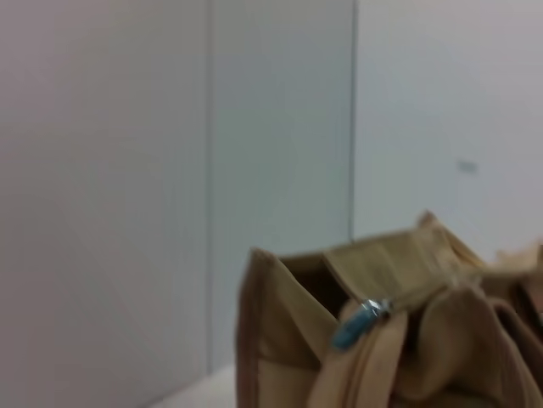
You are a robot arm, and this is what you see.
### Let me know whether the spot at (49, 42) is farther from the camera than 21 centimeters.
yes

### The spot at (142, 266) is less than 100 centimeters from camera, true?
yes

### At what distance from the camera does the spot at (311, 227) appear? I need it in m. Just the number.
0.811

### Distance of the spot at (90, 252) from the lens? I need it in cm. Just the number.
46.3

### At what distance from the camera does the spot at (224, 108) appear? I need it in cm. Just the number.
61.9

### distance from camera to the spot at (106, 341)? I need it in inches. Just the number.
18.9

